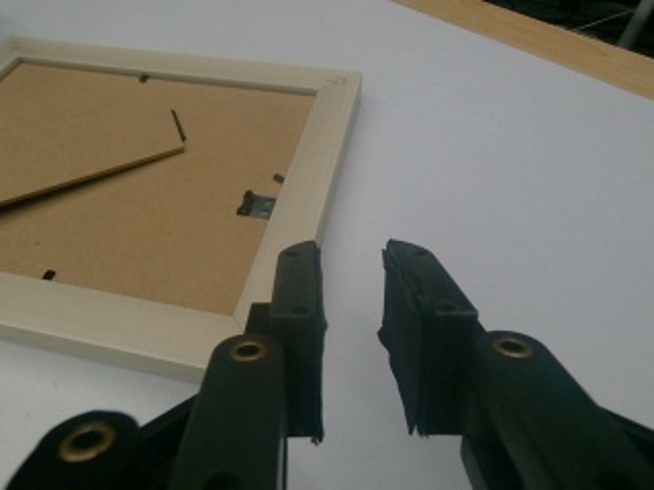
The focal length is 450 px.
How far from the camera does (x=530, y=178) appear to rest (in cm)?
24.5

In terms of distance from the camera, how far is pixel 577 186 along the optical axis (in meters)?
0.242

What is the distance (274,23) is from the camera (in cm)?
35.0

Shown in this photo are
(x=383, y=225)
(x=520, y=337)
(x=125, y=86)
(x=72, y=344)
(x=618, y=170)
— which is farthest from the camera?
(x=125, y=86)

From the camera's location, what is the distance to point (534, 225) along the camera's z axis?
22.4 cm

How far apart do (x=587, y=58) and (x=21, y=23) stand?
1.483ft

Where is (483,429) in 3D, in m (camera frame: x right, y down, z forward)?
(0.024, 0.029, 0.070)

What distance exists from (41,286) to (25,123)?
5.06 inches

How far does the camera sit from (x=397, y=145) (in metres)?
0.260

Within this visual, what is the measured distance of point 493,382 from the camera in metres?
0.064

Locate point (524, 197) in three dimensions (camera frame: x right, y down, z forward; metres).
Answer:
(0.104, -0.025, 0.236)

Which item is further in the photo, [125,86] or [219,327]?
[125,86]

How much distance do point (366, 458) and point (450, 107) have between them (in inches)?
8.51

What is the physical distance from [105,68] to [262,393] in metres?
0.302

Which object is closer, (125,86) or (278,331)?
(278,331)

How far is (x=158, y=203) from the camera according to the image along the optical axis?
0.736 ft

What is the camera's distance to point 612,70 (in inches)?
13.42

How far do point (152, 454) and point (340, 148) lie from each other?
19.8cm

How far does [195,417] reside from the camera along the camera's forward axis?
0.057 m

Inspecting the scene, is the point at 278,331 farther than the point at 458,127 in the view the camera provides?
No

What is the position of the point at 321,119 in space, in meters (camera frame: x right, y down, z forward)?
(-0.003, -0.072, 0.255)

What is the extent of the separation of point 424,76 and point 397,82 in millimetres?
20

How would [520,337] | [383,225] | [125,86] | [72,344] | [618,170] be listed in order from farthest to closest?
[125,86] → [618,170] → [383,225] → [72,344] → [520,337]
